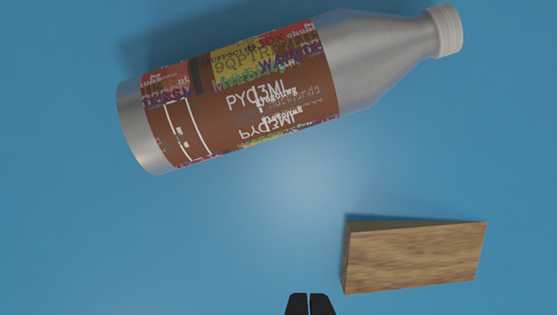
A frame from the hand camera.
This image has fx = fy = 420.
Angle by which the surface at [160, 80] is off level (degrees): 57
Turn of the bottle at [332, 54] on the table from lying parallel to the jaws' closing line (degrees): 19
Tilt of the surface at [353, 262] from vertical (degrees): 81
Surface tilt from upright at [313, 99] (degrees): 74
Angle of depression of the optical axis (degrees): 70
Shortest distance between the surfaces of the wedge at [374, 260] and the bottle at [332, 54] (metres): 0.093
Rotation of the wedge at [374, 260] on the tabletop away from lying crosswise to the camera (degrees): 2
